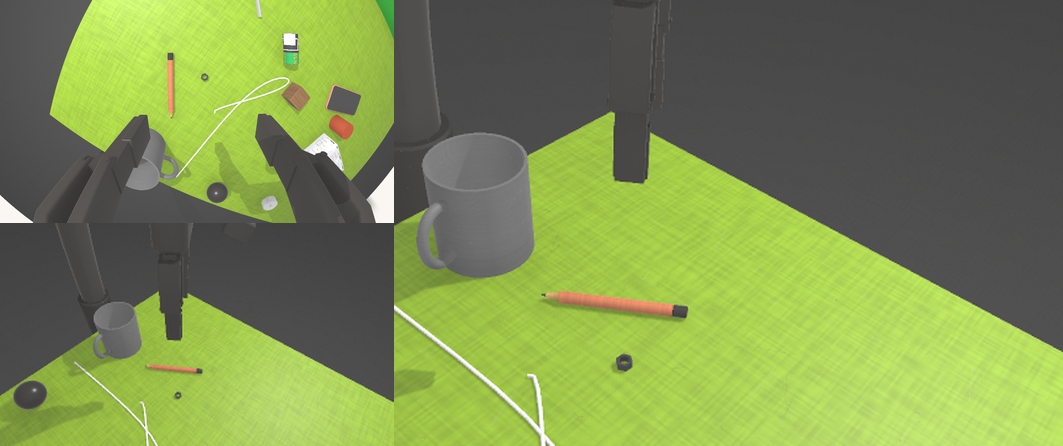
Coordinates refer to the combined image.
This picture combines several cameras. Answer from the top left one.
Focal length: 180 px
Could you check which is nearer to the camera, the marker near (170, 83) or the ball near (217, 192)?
the marker

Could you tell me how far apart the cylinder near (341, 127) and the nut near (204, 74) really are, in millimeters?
372 millimeters

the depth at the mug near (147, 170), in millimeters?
382 millimeters

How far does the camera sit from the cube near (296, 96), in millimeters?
332 millimeters

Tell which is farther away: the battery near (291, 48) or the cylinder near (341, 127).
the cylinder

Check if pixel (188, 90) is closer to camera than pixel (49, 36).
yep

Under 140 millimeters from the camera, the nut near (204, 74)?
nope

